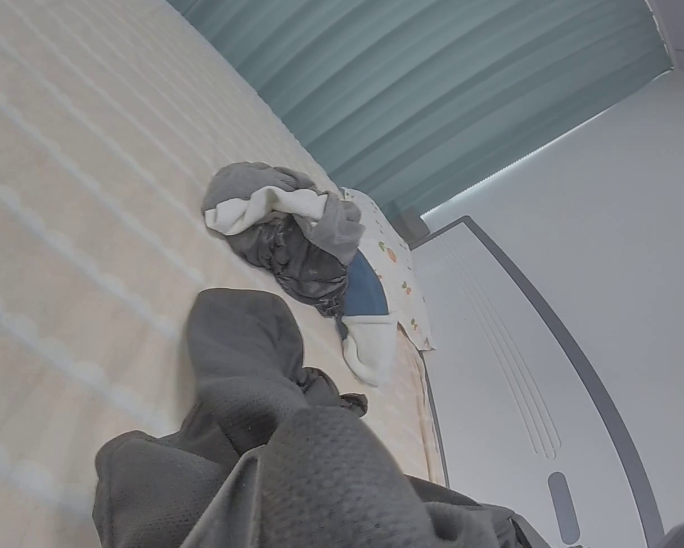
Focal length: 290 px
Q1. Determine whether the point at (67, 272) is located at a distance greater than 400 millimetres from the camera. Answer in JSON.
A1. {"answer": false}

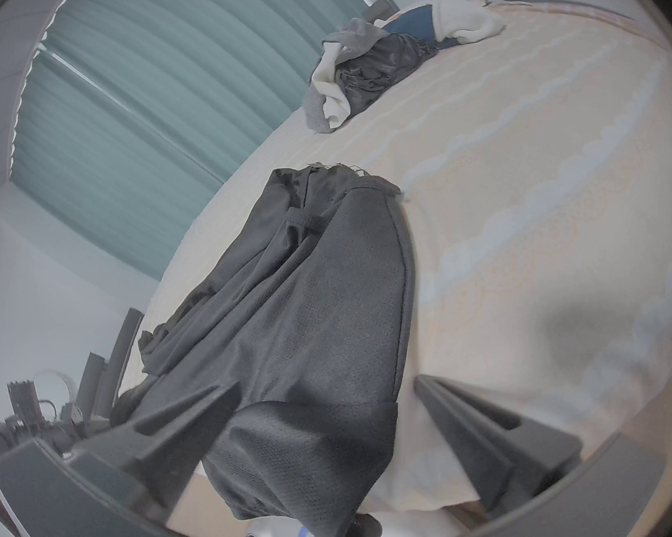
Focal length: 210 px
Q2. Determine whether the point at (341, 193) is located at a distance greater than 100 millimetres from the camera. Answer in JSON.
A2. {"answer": true}

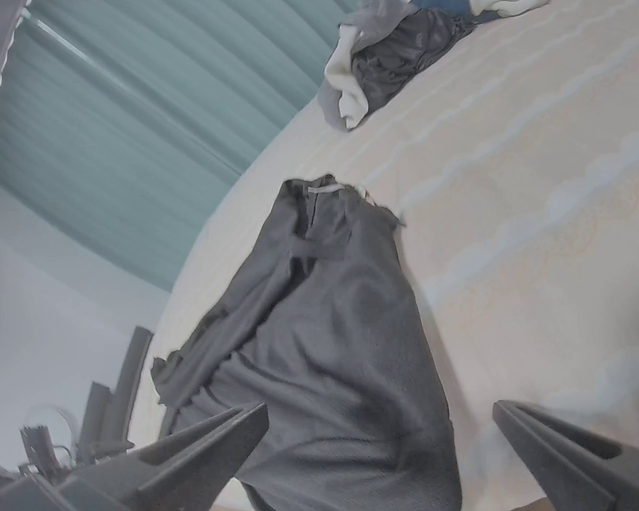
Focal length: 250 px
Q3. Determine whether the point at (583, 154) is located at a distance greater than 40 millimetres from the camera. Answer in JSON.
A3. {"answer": true}

